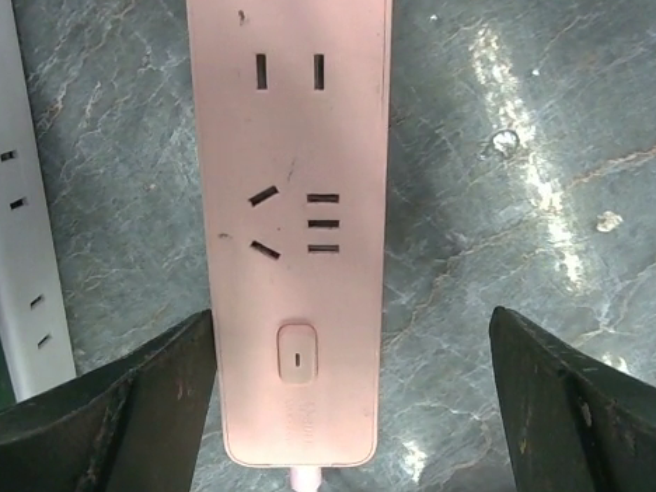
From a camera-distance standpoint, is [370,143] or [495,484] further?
[495,484]

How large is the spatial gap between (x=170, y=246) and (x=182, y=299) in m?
0.018

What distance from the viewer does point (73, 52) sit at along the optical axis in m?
0.152

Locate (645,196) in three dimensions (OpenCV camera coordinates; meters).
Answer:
(0.094, -0.015, 0.156)

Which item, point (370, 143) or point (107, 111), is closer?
point (370, 143)

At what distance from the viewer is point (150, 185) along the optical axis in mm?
164

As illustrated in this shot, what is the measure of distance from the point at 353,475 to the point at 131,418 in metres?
0.125

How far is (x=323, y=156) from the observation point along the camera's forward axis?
0.127m

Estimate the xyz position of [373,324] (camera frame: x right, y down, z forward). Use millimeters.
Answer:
(12, 20, 142)

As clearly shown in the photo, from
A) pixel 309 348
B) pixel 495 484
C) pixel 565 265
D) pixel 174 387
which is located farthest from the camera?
pixel 495 484

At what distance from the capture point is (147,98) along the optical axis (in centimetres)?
15.5

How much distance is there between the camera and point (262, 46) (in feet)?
0.393

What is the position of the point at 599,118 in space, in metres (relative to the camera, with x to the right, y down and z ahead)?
(0.076, -0.036, 0.150)

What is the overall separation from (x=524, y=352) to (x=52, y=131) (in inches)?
5.50

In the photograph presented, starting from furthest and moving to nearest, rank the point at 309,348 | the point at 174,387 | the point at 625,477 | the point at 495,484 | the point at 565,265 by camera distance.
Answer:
1. the point at 495,484
2. the point at 565,265
3. the point at 309,348
4. the point at 174,387
5. the point at 625,477

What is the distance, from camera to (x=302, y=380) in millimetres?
147

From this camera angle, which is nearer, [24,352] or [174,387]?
[174,387]

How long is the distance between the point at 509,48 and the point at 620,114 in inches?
1.45

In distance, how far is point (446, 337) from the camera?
0.578ft

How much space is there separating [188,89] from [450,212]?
8.2 centimetres

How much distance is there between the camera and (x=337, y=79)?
0.122 metres

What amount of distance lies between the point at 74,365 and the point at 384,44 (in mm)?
145

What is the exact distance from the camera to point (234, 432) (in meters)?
0.152
